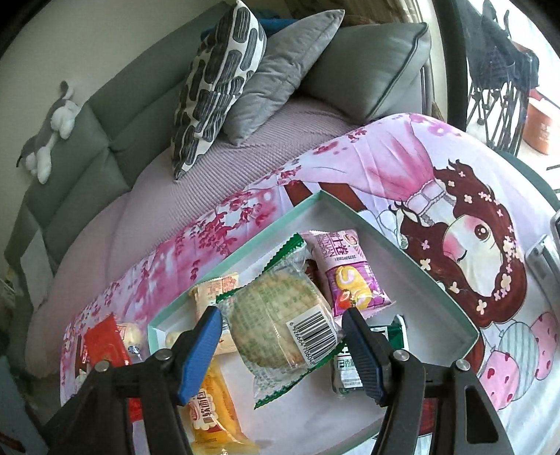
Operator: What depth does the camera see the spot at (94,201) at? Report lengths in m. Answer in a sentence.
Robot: The depth of the spot at (94,201) is 0.796 m.
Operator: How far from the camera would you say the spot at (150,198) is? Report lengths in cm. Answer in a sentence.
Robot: The spot at (150,198) has a depth from the camera of 52.0 cm.
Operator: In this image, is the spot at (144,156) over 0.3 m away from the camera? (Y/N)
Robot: Y
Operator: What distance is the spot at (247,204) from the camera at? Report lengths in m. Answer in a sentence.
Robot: The spot at (247,204) appears at a camera distance of 0.346 m.
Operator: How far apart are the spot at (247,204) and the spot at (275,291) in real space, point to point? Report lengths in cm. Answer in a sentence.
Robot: Measured in 3D, the distance from the spot at (247,204) to the spot at (275,291) is 25.0 cm.
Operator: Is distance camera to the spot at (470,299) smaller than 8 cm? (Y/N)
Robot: N
